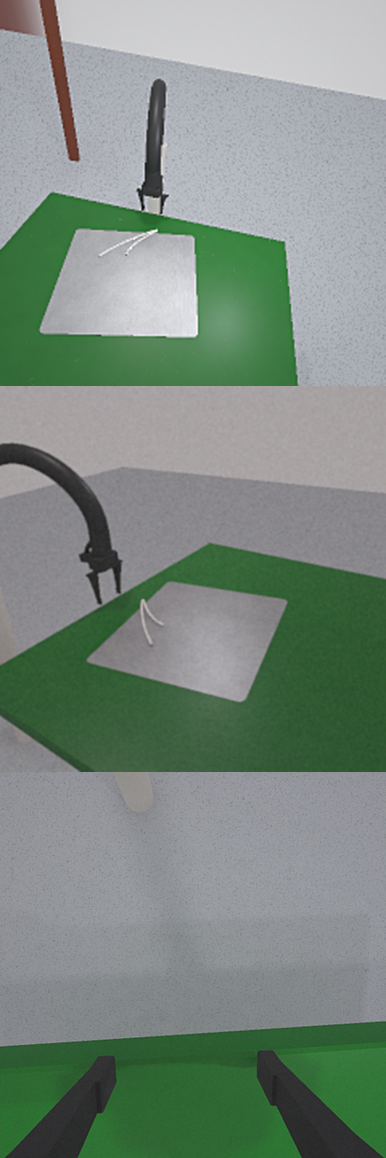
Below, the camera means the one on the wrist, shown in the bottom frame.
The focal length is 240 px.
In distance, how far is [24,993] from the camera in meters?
0.812

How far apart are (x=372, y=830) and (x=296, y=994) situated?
0.611m

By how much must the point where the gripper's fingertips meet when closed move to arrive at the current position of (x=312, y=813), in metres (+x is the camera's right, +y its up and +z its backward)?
(0.394, 0.547, -0.665)

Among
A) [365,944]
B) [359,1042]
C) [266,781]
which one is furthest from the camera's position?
[365,944]

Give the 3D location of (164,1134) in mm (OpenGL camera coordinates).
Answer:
(-15, -88, -123)

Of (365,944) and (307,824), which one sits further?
(365,944)

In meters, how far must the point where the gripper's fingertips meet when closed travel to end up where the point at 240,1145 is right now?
0.059

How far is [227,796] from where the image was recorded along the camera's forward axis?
0.755m

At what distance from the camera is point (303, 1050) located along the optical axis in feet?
0.397

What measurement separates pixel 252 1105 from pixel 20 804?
3.293 ft

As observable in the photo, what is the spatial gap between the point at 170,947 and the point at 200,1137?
0.712 meters

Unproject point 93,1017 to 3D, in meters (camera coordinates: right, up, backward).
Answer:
(-0.353, -0.185, -0.836)

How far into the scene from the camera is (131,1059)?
11.9 cm

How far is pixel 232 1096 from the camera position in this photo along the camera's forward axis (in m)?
0.122

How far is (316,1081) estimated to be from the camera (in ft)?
0.403

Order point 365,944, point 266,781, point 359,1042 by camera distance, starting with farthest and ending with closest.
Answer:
point 365,944 → point 266,781 → point 359,1042

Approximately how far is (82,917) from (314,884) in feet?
2.603

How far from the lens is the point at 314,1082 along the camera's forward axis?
12.3cm

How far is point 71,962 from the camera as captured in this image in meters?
0.805

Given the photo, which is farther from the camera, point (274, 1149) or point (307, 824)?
point (307, 824)

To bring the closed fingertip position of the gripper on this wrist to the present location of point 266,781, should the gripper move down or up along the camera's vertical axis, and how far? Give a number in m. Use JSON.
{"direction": "up", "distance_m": 0.635}

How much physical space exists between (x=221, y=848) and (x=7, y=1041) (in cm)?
99.4

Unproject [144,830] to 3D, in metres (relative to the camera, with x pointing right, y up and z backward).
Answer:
(-0.156, 0.432, -0.757)

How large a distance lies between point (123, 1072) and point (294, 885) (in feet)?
2.795

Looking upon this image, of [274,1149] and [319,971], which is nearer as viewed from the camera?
[274,1149]

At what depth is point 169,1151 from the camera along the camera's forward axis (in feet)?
0.409
